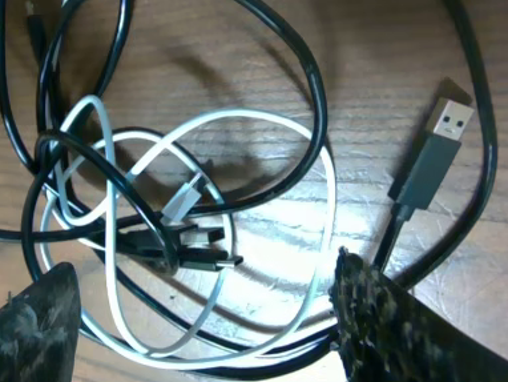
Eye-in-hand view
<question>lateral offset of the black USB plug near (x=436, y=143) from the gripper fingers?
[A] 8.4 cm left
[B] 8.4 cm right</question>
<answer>B</answer>
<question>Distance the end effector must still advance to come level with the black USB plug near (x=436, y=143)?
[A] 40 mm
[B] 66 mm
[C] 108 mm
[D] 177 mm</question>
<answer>B</answer>
